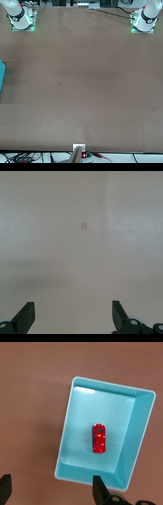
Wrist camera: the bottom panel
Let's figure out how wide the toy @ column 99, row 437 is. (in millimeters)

~42 millimeters

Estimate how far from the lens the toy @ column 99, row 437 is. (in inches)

~18.2 inches

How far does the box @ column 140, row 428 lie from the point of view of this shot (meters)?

~0.424 meters

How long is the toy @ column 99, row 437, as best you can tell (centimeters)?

~10.3 centimeters

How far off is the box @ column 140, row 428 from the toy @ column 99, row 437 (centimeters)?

~12.7 centimeters

